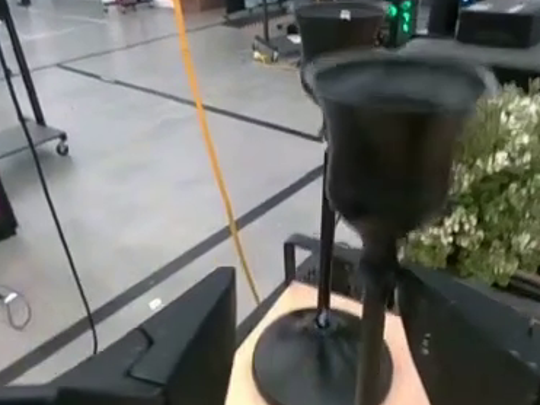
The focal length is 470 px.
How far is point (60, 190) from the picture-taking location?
248.3 centimetres

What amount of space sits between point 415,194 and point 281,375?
0.152m

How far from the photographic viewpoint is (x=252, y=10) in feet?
17.643

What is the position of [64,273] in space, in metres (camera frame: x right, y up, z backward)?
(-0.832, -0.286, -1.907)

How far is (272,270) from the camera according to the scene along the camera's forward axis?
6.010 feet

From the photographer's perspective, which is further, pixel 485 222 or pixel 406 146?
pixel 485 222

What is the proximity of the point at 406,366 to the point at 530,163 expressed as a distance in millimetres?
181

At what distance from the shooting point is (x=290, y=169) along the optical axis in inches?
98.73

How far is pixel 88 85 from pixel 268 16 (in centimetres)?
199.3

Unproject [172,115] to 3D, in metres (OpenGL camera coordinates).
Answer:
(-0.682, 0.605, -3.291)

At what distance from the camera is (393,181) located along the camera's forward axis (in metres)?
0.085

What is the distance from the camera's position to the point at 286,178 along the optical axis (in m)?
2.433

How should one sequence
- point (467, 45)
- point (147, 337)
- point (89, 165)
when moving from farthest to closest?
point (89, 165), point (467, 45), point (147, 337)

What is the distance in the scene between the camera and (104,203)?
235.2 cm

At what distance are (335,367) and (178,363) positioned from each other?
161mm

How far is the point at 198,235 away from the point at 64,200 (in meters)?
0.810

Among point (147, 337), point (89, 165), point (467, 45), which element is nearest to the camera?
point (147, 337)

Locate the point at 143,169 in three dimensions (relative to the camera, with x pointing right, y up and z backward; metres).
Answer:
(-0.705, 0.182, -2.624)

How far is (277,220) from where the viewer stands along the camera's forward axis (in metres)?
2.113

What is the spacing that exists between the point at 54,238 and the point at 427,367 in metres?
2.270

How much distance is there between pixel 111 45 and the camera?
5.105m

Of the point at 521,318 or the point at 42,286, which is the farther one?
the point at 42,286

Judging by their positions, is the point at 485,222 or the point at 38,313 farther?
the point at 38,313
